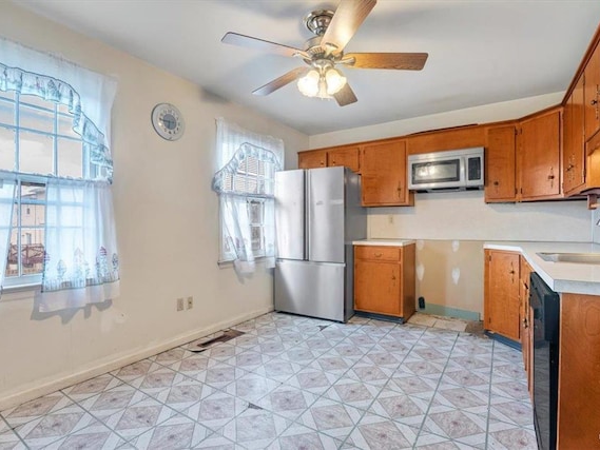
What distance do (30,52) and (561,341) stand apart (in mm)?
3125

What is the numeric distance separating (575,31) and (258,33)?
2168 mm

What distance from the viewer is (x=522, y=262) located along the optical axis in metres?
2.50

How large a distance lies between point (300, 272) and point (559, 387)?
278 cm

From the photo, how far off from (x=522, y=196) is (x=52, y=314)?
407 centimetres

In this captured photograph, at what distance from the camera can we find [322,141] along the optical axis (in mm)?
4747

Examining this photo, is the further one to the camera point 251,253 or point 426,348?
point 251,253

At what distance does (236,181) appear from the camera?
3.45 meters

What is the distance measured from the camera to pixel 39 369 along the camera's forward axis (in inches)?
80.2

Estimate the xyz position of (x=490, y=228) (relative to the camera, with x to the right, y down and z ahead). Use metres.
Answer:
(2.15, 0.04, 3.55)

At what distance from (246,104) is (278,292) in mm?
2256

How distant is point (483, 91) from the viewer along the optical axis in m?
3.17

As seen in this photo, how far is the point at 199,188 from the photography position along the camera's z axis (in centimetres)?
309

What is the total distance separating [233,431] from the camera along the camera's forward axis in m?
1.69

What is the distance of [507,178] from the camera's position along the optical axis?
3.18m

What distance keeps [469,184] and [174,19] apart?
3027 mm

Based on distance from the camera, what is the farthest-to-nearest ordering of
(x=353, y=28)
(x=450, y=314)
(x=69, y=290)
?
(x=450, y=314), (x=69, y=290), (x=353, y=28)

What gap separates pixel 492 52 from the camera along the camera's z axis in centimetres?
244

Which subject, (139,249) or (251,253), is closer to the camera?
(139,249)

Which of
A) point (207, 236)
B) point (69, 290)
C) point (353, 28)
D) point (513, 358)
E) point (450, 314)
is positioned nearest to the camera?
point (353, 28)

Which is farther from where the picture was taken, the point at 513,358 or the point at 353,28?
the point at 513,358

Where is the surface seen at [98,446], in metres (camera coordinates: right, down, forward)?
(-1.01, 1.11, 1.58)

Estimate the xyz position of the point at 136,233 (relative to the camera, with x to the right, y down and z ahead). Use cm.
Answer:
(-133, 7, 256)
